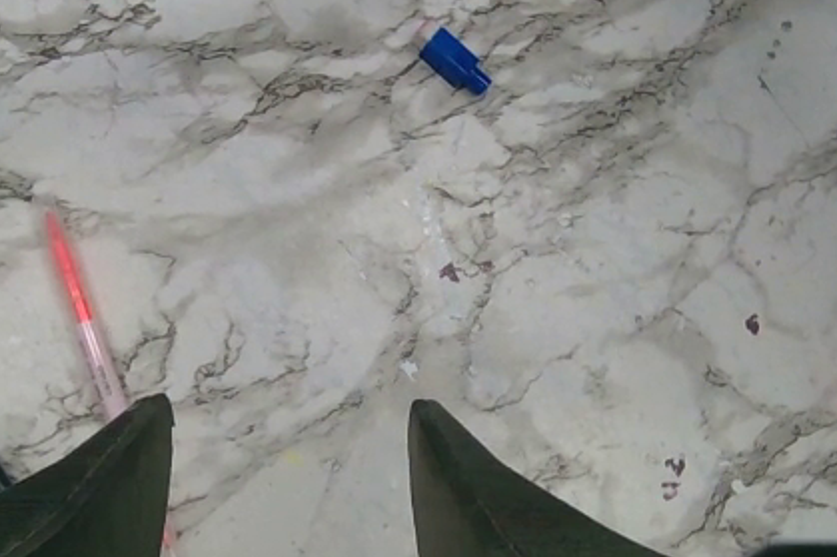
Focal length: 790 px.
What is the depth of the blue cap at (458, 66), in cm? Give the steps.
Actual span ≈ 3.4 cm
Endpoints: (429, 37), (484, 92)
Span in pixels = √((484 - 429)² + (92 - 37)²) = 78 px
Distance = focal length × actual span / span in pixels = 790 × 3.4 / 78 = 34.4 cm
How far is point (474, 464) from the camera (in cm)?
10.9
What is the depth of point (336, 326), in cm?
32.9
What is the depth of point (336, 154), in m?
0.338
